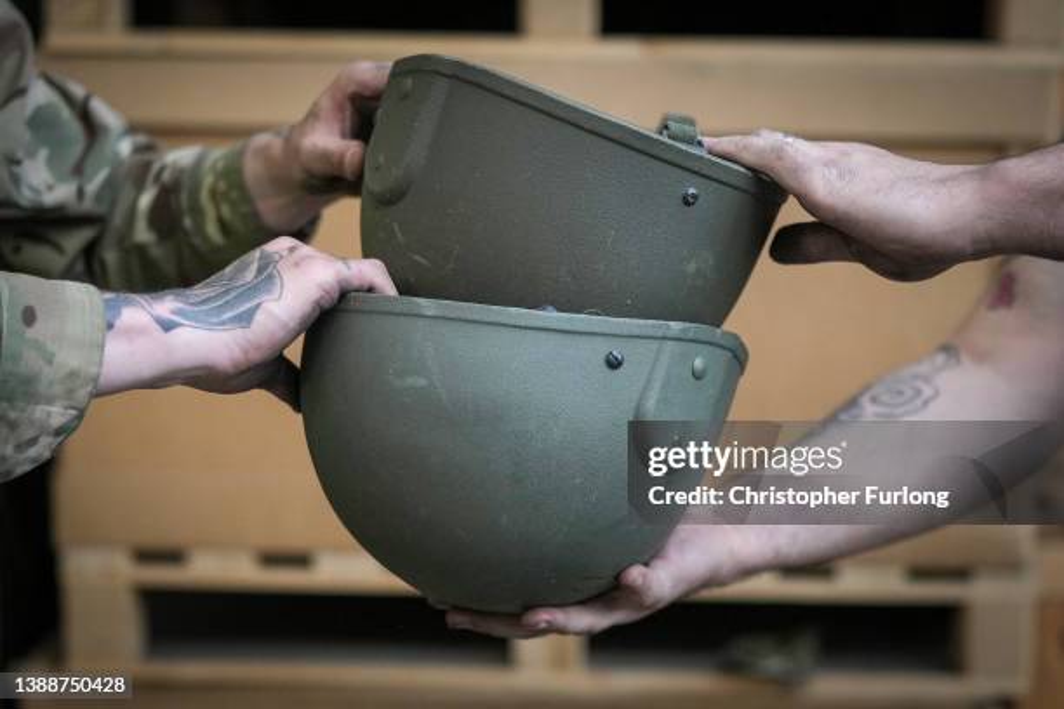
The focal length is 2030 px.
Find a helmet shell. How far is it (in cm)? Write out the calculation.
Position in the image: (499, 440)
Opposite edges: (308, 440), (715, 433)
Apparent size = √((715 − 308)² + (440 − 433)²) = 407 px
True size ≈ 25.0 cm
Distance from the camera = focal length × true size ÷ apparent size = 2030 × 25.0 ÷ 407 = 124.7 cm
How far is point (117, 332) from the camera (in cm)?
119.8
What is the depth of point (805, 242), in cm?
137.5
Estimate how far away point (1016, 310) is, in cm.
161.1
